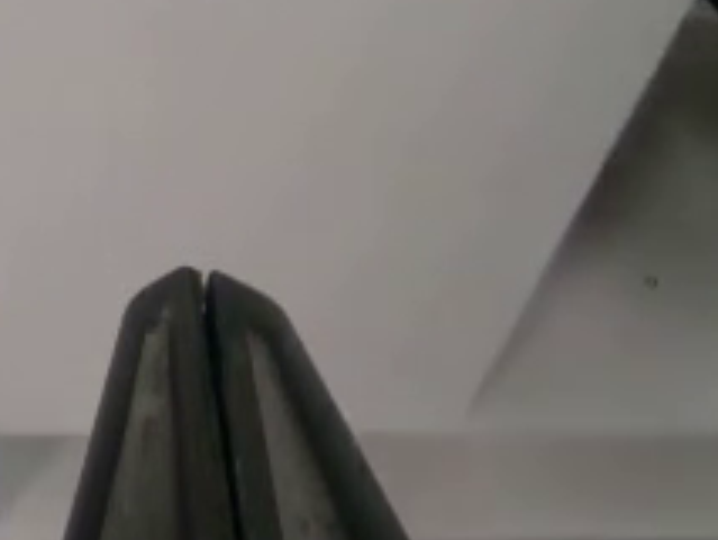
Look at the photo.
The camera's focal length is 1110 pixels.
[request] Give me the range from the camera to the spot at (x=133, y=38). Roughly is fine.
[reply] Roughly 26 centimetres from the viewpoint.
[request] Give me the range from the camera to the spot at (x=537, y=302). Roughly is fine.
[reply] Roughly 52 centimetres from the viewpoint.
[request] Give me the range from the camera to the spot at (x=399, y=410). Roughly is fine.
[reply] Roughly 43 centimetres from the viewpoint.
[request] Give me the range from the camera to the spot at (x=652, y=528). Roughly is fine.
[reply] Roughly 57 centimetres from the viewpoint.
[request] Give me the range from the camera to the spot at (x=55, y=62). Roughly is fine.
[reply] Roughly 26 centimetres from the viewpoint.
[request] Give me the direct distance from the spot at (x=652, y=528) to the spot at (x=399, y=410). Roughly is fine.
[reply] About 20 centimetres, straight-line.
